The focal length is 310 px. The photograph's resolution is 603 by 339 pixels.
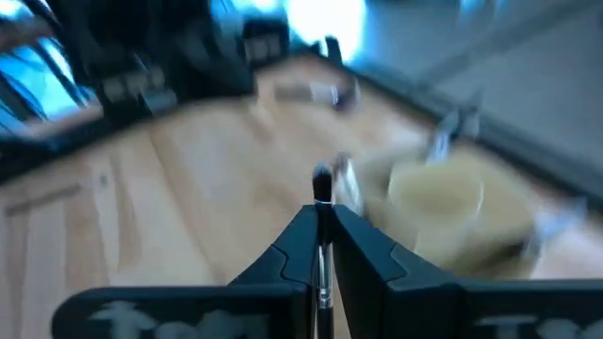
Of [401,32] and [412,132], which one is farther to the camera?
[401,32]

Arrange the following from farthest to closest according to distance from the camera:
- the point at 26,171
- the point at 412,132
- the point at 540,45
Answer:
1. the point at 540,45
2. the point at 26,171
3. the point at 412,132

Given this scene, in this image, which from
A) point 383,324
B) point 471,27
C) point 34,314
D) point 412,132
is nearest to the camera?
point 383,324

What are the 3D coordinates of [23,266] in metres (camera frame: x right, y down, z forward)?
(-0.333, 0.116, 0.367)

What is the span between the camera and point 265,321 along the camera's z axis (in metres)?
0.03

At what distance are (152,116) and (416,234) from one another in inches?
19.95

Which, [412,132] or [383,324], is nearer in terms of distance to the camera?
[383,324]

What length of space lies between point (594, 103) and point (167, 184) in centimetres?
218.2

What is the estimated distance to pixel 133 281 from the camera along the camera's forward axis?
1.092ft

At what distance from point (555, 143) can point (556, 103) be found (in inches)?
13.84

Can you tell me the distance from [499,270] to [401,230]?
72mm

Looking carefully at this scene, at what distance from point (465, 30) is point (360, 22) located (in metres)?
0.89

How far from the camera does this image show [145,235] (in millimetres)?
375

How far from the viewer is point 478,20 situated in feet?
8.33

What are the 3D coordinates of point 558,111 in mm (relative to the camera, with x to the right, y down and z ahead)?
(1380, -309, 1646)

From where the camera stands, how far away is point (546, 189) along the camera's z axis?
0.34 m

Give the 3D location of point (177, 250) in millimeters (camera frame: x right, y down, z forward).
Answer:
(-142, 93, 353)

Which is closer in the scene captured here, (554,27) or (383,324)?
(383,324)

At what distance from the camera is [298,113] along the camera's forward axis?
51.0 cm

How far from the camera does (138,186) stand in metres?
0.44

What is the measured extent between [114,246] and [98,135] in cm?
25.0

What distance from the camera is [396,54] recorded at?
232.3 cm

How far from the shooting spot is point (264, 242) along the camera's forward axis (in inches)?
13.66
